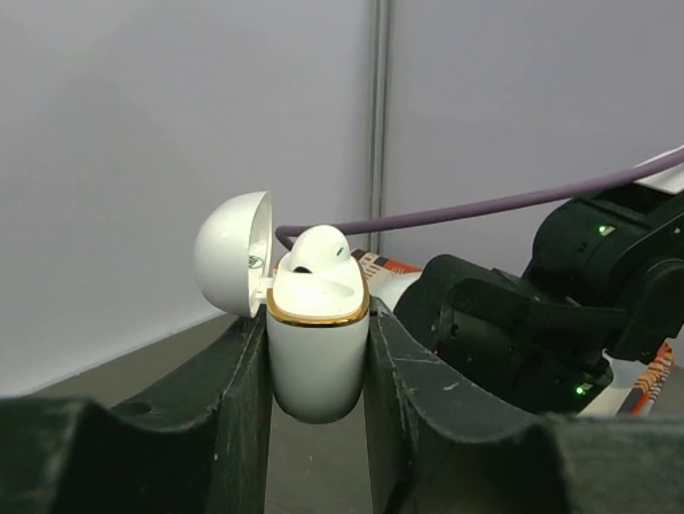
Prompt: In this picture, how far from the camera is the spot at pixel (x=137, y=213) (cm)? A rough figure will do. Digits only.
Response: 72

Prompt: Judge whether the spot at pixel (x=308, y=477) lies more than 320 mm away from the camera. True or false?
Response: true

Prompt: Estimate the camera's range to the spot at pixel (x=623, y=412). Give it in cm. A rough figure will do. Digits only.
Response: 3

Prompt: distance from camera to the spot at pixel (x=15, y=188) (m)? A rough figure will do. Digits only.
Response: 0.60

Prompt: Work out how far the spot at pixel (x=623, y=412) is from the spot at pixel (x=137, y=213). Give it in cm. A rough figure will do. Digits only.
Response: 76

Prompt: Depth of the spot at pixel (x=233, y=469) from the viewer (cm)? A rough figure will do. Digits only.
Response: 8

